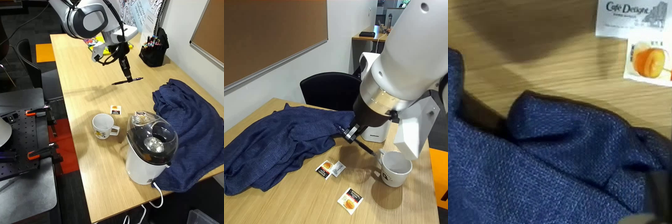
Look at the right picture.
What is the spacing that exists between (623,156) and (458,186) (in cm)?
15.0

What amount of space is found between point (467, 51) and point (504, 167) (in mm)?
102

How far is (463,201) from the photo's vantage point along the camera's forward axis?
0.488m

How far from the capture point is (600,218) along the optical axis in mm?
445

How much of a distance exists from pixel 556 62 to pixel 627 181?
116 mm

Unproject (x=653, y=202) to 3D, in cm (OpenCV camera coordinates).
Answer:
(2.7, 2.7, 14.7)

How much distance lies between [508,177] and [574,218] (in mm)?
69

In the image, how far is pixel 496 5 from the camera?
39.8 cm

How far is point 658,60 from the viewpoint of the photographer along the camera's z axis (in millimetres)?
397

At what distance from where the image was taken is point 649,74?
40.6 cm

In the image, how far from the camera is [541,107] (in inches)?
17.03

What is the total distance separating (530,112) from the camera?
0.436 meters

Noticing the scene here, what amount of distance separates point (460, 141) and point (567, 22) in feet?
0.432

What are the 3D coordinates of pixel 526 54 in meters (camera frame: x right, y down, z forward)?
(-0.027, -0.046, 0.422)

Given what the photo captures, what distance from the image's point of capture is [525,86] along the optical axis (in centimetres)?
44.4

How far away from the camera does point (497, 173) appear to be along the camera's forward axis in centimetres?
44.3

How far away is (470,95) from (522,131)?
0.059m

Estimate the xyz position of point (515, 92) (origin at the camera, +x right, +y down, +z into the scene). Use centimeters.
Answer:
(-3.9, -1.7, 45.0)
